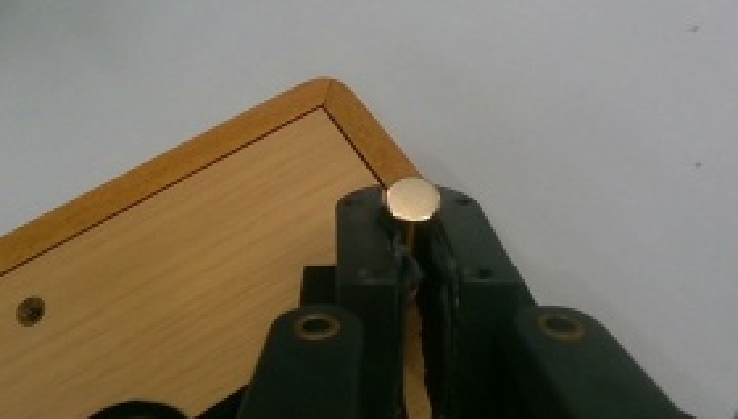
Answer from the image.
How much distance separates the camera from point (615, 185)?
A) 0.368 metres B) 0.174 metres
B) 0.174 metres
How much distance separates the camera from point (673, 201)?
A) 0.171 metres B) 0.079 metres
A) 0.171 metres
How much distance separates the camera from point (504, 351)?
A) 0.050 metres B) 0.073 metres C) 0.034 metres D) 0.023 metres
B) 0.073 metres
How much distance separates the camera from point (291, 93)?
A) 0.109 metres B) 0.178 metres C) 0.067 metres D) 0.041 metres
B) 0.178 metres
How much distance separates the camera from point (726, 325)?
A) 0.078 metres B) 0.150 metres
B) 0.150 metres
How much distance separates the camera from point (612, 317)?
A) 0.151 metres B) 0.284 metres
A) 0.151 metres
